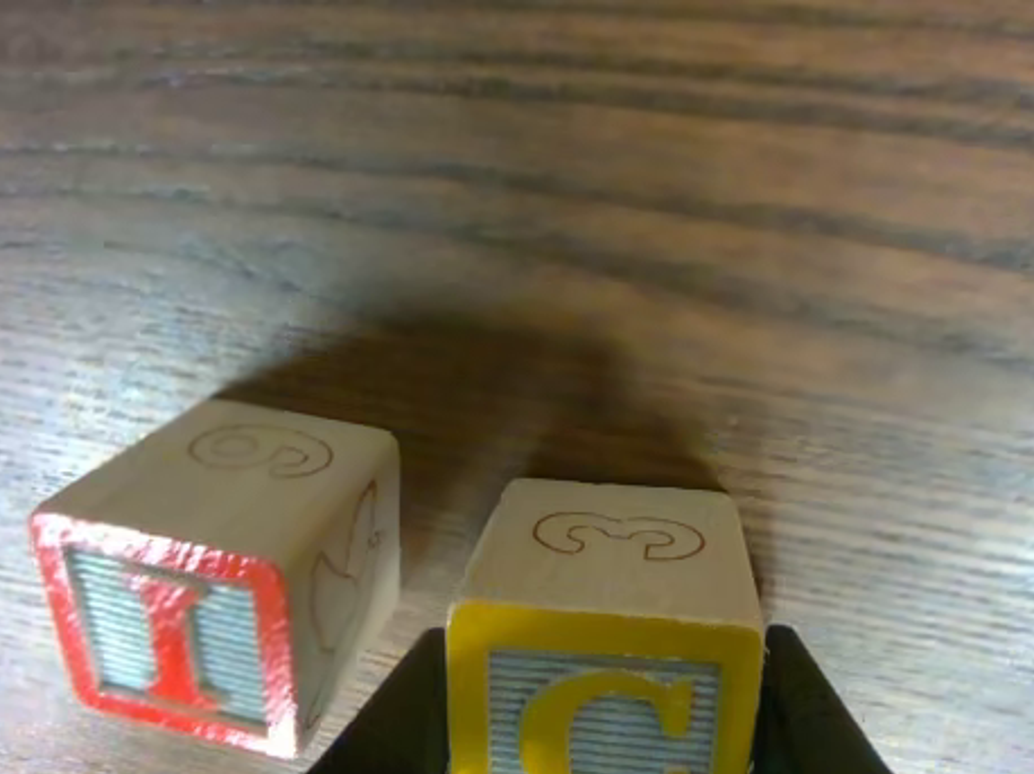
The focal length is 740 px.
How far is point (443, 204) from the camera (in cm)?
8.6
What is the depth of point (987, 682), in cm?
9.8
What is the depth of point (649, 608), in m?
0.071
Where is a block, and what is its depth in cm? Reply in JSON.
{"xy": [215, 544], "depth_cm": 7.5}
